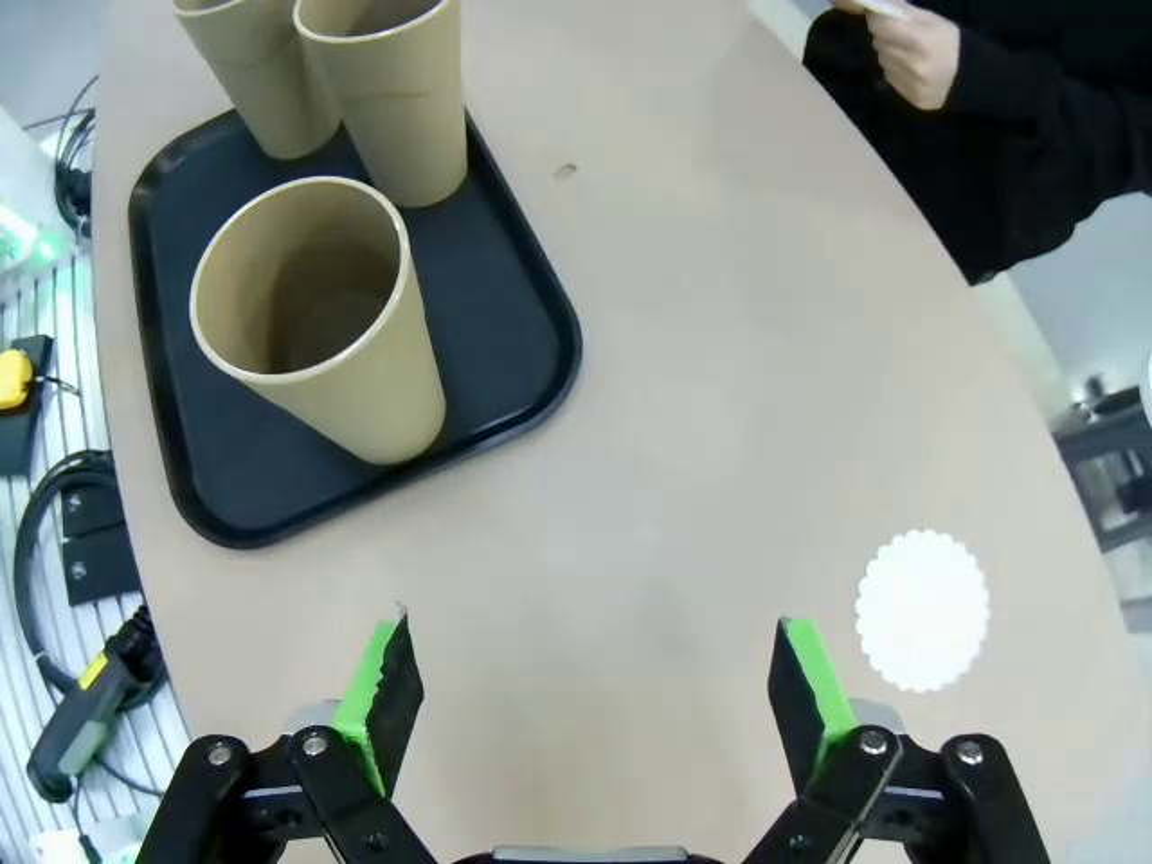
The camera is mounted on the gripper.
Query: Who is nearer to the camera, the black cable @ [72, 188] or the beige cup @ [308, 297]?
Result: The beige cup.
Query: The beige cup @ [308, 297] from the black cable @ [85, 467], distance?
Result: 0.381 metres.
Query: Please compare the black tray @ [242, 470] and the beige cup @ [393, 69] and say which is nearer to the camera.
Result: The beige cup.
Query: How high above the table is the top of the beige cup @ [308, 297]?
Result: 0.161 metres.
